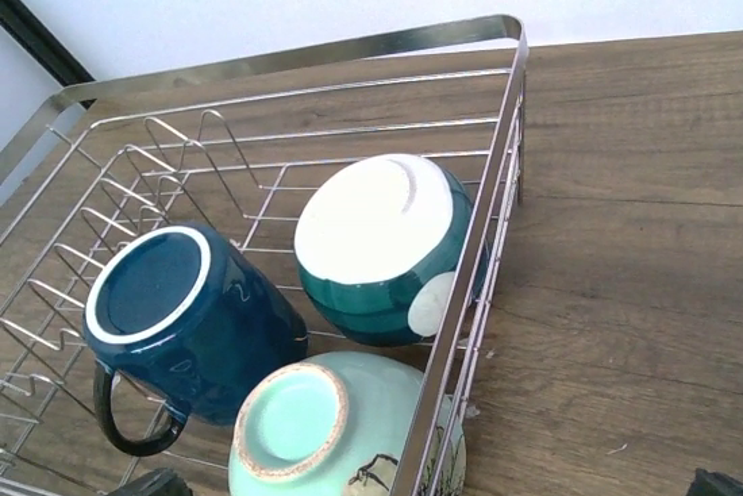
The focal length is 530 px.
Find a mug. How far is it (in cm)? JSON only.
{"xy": [184, 319], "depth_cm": 24.3}
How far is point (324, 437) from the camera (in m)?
0.215
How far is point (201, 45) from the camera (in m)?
0.590
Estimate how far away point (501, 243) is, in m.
0.318
